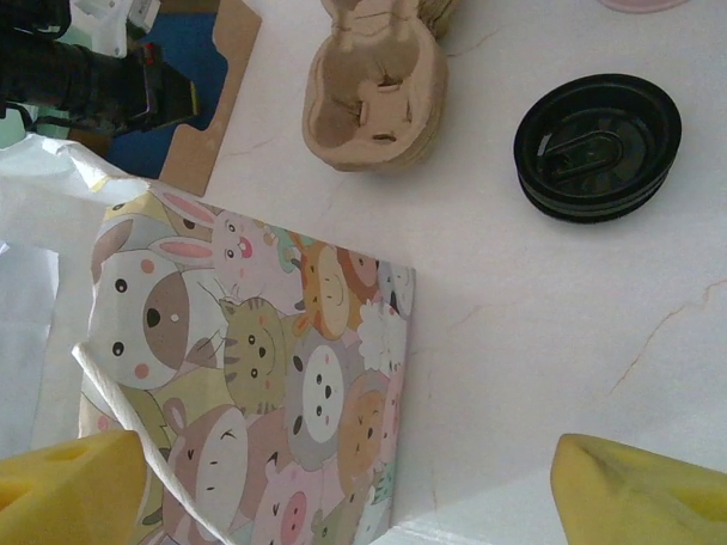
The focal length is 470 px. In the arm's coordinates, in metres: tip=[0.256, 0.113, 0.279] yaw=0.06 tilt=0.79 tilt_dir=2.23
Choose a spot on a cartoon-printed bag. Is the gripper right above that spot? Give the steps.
Cartoon-printed bag: at (244, 346)
Spot straight below the gripper: (537, 390)
Gap right in the image ≈ -0.090 m
Gap up in the image ≈ 0.024 m
Image right, in the arm's axes = (cos(yaw), sin(yaw)) = (cos(0.06), sin(0.06)) = (0.998, 0.060)
Image up, in the arm's axes = (-sin(yaw), cos(yaw)) = (-0.060, 0.998)
Move = gap right · image right + gap up · image up = -0.090 · (0.998, 0.060) + 0.024 · (-0.060, 0.998) = (-0.091, 0.019) m
Goal = tip + move = (0.256, 0.113) + (-0.091, 0.019) = (0.165, 0.132) m
Distance to move = √((-0.091)² + 0.019²) = 0.093 m
Lined up (within 0.02 m)? 0.093 ≥ 0.02, so no
